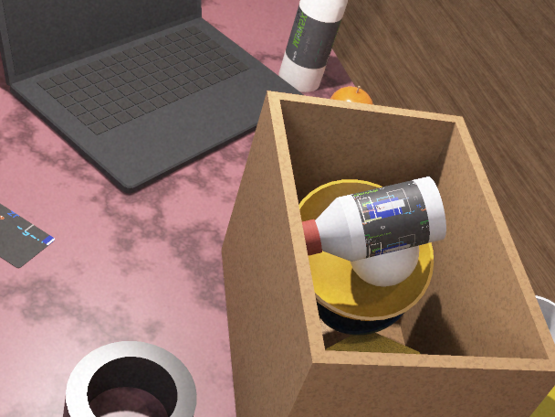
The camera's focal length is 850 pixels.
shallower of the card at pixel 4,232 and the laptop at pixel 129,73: The card
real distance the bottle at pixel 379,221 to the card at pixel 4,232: 15.8 inches
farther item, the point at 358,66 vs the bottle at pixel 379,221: The point at 358,66
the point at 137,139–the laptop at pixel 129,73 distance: 4.9 inches
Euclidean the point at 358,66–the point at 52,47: 61.3 inches
